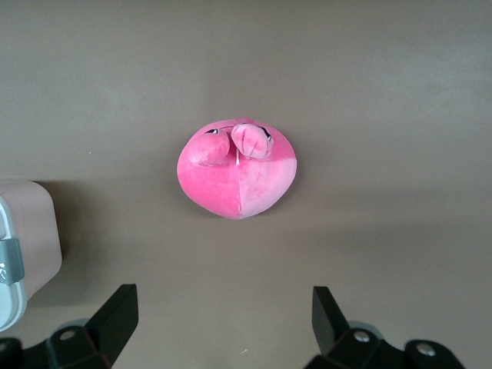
Operator: If the lid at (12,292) slid steadily rightward across the picture while the hot-pink toy stayed put, would their side-to-side gap shrink at first? Answer in JSON.
Robot: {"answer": "yes"}
Operator: With pixel x growing to the right, is the x of the hot-pink toy minus the x of the grey clip negative or positive? Answer in JSON.
Robot: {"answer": "positive"}
Operator: If you ran np.flipud on the photo, which side would the lid appear on, left or right? Answer in JSON.
Robot: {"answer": "left"}
Operator: If the items were numbered upward starting from the bottom of the picture, which of the hot-pink toy or the grey clip gets the smaller number? Answer in JSON.
Robot: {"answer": "the grey clip"}
